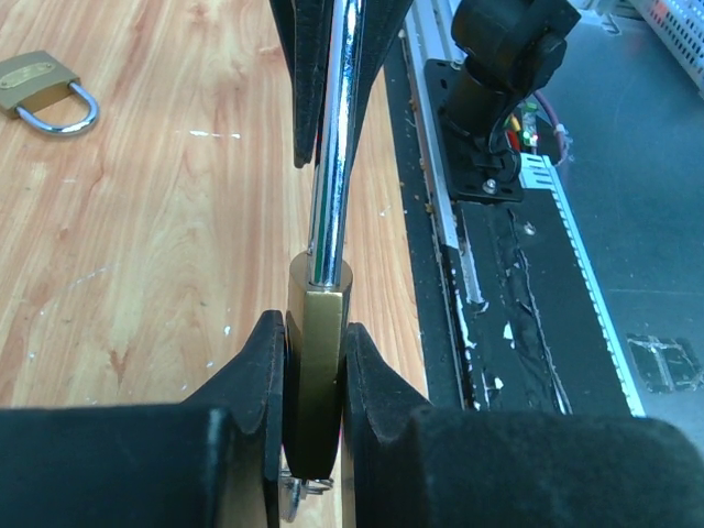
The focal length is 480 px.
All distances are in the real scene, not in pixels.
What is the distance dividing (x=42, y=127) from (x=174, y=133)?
0.102m

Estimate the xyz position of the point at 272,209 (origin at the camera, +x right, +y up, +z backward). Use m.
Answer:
(-0.065, 0.044, -0.380)

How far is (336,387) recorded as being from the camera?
107 millimetres

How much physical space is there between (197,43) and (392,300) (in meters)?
0.337

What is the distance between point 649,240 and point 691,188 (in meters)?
0.110

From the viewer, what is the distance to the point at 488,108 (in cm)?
43.4

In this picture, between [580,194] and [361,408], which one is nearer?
[361,408]

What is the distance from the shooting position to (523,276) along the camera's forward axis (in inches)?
15.62

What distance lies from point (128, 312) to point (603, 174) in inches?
18.03

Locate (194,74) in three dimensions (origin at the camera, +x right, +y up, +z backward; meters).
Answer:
(-0.153, 0.183, -0.450)

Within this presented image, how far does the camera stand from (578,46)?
2.054 ft

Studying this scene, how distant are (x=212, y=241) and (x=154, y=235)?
43mm

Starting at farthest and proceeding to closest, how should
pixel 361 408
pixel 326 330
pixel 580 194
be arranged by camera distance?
pixel 580 194 > pixel 326 330 > pixel 361 408

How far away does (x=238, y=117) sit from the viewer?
1.409 ft

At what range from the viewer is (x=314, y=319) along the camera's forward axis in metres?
0.104

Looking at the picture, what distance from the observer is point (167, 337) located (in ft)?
0.998

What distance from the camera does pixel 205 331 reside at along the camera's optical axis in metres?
0.312

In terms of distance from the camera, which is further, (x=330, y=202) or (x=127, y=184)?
(x=127, y=184)

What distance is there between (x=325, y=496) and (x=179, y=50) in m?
0.428

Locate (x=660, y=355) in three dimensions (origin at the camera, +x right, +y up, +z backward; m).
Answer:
(0.239, -0.071, -0.380)

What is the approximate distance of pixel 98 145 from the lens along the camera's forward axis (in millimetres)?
378

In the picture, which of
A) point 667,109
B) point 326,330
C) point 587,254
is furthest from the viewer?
point 667,109

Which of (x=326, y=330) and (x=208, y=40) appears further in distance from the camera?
(x=208, y=40)
